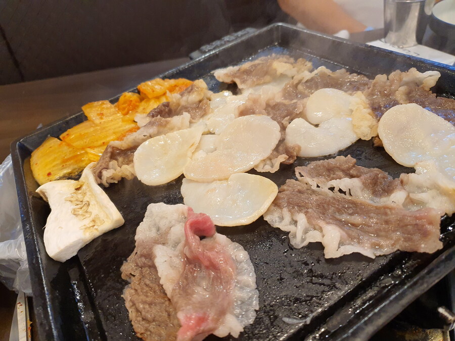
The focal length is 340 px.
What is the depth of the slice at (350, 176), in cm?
24.9
